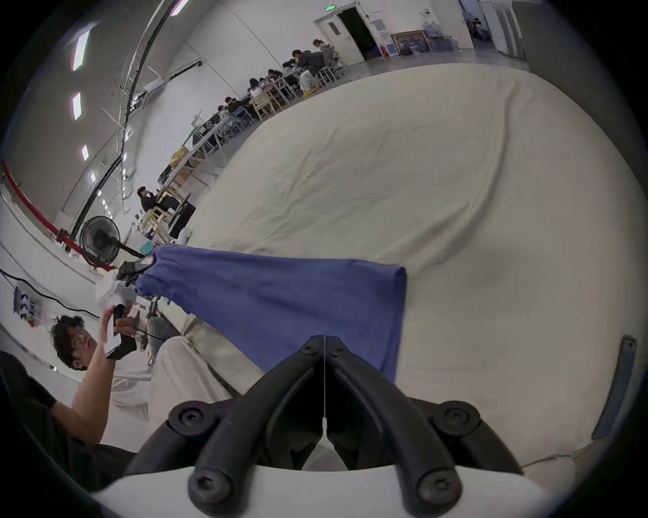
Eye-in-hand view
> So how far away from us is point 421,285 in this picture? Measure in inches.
8.3 inches
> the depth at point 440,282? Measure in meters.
0.201 meters
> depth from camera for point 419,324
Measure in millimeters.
193 millimeters
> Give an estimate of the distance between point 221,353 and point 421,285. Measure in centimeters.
37.8 centimeters
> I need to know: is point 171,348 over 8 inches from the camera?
yes
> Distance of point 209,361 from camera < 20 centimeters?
no
